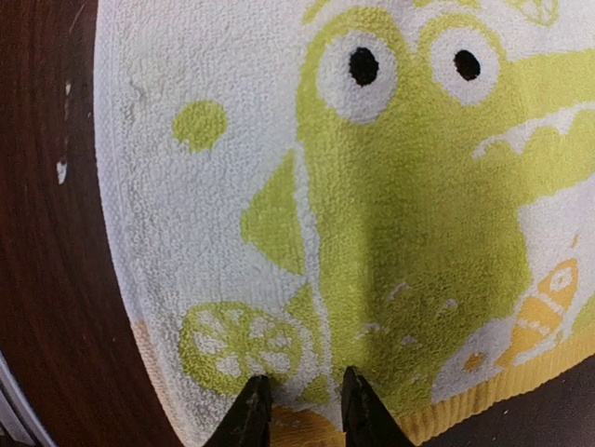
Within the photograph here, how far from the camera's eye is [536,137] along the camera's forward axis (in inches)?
3.27

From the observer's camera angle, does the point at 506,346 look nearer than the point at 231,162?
No

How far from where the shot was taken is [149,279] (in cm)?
8.5

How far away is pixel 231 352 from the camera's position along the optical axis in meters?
0.091

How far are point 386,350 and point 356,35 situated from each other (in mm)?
94

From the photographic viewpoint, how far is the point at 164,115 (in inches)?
2.98

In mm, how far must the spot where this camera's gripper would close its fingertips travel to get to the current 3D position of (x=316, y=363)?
10

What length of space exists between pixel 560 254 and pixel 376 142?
0.088 meters

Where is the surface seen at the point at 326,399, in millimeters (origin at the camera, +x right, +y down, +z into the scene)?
(9, 62, 97)

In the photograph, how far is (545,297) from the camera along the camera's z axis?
0.319 ft

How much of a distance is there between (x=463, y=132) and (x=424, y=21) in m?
0.035

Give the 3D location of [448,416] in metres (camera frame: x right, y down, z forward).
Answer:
(0.062, 0.082, 0.106)

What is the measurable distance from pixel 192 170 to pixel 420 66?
0.069 metres

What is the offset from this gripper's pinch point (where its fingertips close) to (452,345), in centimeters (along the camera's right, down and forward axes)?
(5.1, -1.1, 0.4)

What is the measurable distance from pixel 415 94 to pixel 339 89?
0.022 metres

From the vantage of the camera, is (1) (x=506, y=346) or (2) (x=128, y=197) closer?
(2) (x=128, y=197)

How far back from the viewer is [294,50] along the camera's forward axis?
0.074m

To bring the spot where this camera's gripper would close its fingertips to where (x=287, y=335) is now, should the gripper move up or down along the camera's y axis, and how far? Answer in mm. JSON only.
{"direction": "up", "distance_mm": 20}

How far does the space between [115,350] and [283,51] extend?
10.7 centimetres

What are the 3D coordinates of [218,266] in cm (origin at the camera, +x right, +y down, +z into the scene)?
(-2.3, 1.2, 8.5)

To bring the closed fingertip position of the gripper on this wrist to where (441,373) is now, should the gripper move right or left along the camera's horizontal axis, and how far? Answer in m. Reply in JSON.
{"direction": "right", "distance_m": 0.049}

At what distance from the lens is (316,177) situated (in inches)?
3.20

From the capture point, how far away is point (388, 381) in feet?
0.316

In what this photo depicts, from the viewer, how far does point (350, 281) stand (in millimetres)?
88
